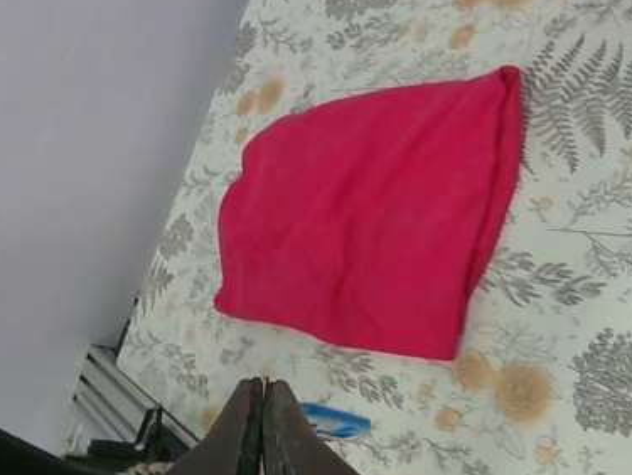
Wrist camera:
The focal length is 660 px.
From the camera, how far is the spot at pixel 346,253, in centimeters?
Around 55.1 centimeters
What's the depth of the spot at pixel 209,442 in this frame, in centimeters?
Around 10.1 centimeters
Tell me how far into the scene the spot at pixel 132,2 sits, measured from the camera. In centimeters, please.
Around 78.9 centimeters
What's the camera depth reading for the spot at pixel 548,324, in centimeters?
Around 43.3 centimeters
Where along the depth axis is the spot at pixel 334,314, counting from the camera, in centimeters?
Around 54.1 centimeters
